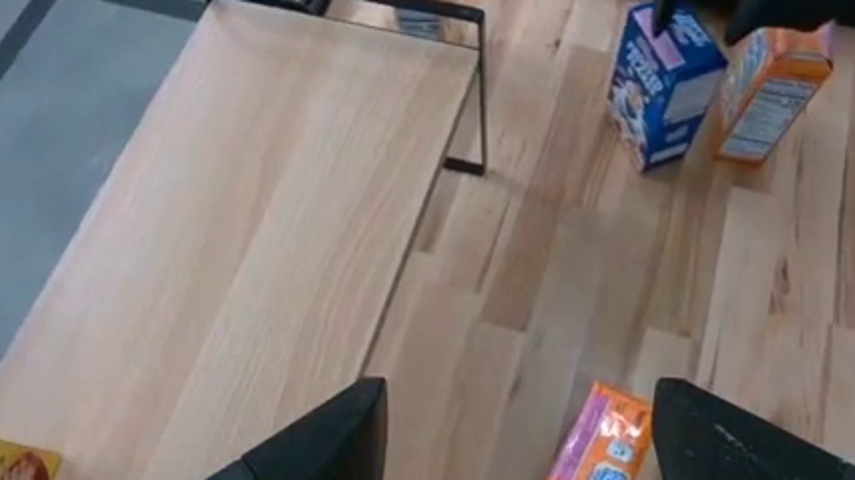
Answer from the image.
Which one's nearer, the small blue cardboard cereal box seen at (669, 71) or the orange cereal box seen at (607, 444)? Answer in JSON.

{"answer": "orange cereal box"}

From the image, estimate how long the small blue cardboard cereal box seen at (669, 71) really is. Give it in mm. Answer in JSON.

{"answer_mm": 129}

